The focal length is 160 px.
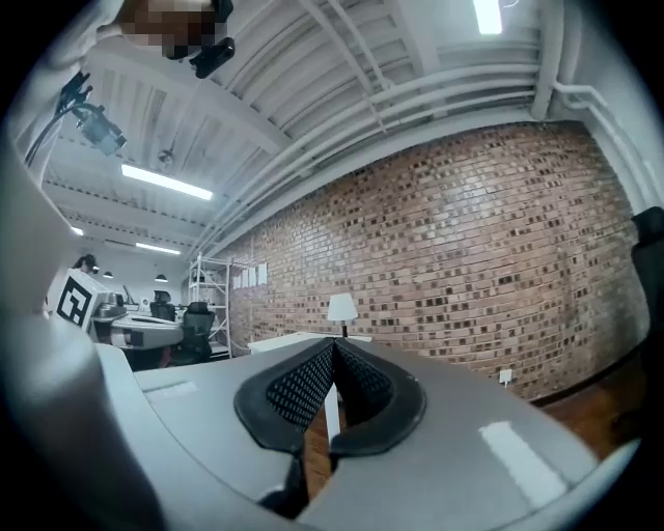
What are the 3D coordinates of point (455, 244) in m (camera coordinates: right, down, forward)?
(0.883, -0.132, 0.949)

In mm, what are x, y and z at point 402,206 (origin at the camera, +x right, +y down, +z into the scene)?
(582, -469, 1212)

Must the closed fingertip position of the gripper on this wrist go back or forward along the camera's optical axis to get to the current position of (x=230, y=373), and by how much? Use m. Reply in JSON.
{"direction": "back", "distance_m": 0.059}

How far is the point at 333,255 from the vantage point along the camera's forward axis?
1.520 meters

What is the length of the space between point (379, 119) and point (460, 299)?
1.595 m

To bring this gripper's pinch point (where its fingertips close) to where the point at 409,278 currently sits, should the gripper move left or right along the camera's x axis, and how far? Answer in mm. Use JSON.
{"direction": "right", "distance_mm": 584}

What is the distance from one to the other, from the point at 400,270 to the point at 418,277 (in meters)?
0.144

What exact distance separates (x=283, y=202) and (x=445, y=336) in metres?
2.391

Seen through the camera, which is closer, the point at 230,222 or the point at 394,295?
the point at 394,295

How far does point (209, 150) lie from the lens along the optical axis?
5.024ft

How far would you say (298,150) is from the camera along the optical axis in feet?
5.242

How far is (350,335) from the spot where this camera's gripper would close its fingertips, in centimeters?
133.6

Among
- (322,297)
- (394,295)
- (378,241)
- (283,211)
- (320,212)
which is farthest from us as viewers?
(283,211)

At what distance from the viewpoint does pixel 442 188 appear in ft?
3.401

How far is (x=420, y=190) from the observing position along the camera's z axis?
1136mm

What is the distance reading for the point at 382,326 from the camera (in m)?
1.160

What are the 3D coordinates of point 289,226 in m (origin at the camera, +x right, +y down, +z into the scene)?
(-0.556, -0.471, 1.977)

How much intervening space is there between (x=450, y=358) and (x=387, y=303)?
623 millimetres

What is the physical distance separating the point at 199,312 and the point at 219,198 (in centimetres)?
214.9

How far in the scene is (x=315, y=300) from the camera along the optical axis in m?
1.559

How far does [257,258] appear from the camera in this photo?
2307 millimetres

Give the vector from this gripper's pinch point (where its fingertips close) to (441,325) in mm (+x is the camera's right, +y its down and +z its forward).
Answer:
(769, 385, 819)

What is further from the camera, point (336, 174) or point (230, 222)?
point (230, 222)

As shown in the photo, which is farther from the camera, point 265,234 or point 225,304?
point 225,304

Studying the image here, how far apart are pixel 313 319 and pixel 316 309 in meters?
0.117

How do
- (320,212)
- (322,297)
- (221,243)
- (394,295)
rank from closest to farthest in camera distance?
1. (394,295)
2. (322,297)
3. (320,212)
4. (221,243)

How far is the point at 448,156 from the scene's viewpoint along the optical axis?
3.331 ft
